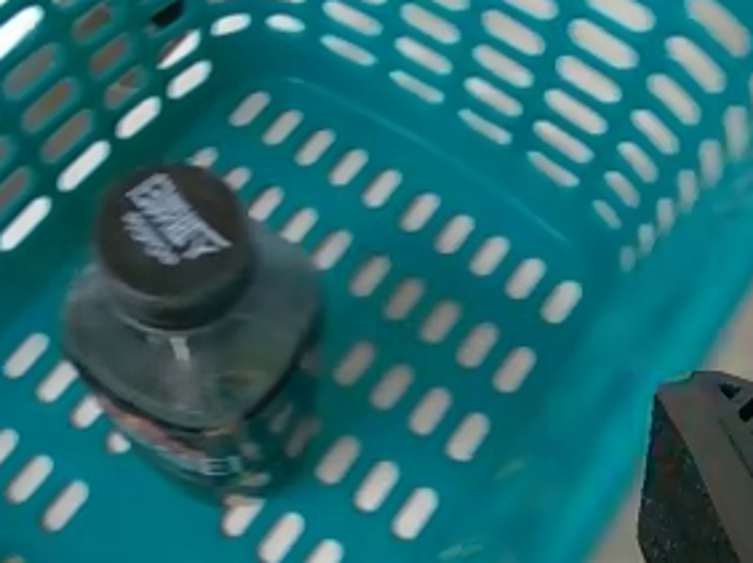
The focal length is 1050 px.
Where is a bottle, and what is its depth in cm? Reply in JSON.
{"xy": [196, 308], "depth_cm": 24.9}
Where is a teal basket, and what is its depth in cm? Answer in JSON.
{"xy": [497, 41], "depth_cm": 39.3}
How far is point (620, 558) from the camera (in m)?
0.391
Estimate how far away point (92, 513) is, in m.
0.388
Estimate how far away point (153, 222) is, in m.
0.252
